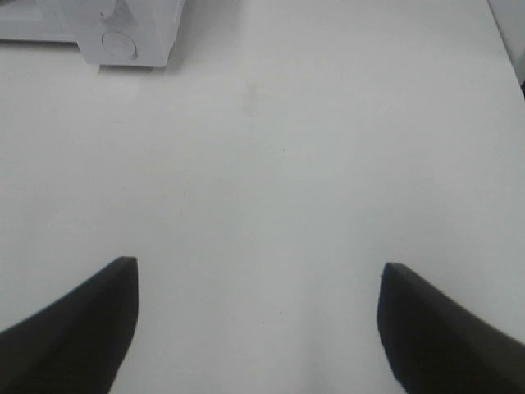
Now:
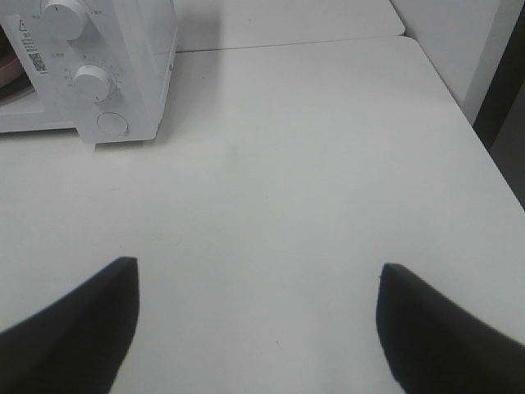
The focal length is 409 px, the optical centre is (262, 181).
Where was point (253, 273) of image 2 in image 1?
[262, 235]
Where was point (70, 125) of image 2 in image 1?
[71, 39]
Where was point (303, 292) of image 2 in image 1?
[313, 262]
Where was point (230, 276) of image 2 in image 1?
[238, 235]
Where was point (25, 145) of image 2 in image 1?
[22, 56]
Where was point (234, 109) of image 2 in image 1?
[256, 38]
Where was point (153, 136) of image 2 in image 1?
[164, 63]
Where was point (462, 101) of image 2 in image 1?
[517, 57]
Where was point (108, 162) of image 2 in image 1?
[113, 87]
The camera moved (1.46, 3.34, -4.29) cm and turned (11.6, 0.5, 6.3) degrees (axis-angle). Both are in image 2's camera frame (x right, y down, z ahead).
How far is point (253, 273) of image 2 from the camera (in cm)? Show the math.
Match in image 1: (262, 235)
Lens distortion: small
With the camera's turn undone = (262, 235) rotated by (-11.6, -0.5, -6.3) degrees = (269, 322)
Parallax in y = 322 - 273 = 49 px
Pixels from centre = 322 - 181 = 141 px
Depth = (focal length · move down - pixels from centre · move ahead) / parallax = (409 · 3.34 - 141 · (-4.29)) / 49 = (1366.06 - (-604.89)) / 49 = 1970.95 / 49 = 40.2 cm
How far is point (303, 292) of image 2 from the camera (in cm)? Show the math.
Match in image 1: (313, 262)
Lens distortion: small
With the camera's turn undone = (313, 262) rotated by (-11.6, -0.5, -6.3) degrees = (326, 346)
Parallax in y = 346 - 292 = 54 px
Pixels from centre = 346 - 181 = 165 px
Depth = (focal length · move down - pixels from centre · move ahead) / parallax = (409 · 3.34 - 165 · (-4.29)) / 54 = (1366.06 - (-707.85)) / 54 = 2073.91 / 54 = 38.4 cm
